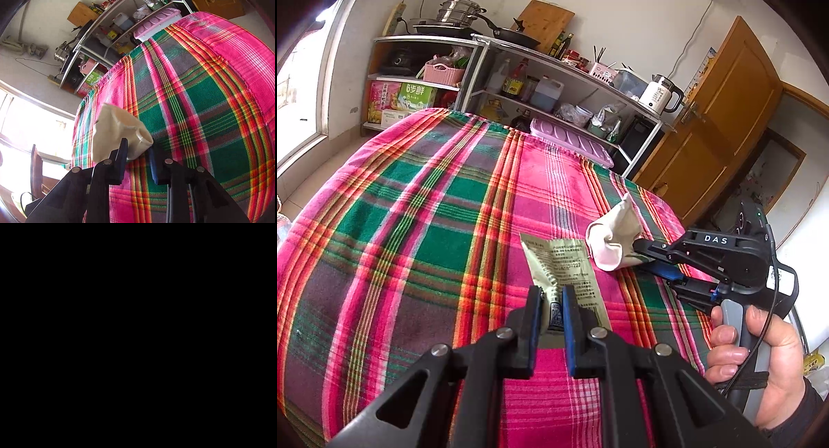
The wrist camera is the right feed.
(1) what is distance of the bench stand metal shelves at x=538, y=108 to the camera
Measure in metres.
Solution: 1.157
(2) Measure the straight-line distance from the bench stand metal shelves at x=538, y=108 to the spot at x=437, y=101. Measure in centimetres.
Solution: 63.2
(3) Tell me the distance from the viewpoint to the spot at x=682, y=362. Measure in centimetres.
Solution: 5.4
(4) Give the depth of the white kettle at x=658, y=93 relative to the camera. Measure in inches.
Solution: 32.5
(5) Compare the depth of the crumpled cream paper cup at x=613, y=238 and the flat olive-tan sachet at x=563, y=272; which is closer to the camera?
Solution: flat olive-tan sachet
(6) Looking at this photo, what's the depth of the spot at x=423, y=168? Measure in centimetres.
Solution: 18.4
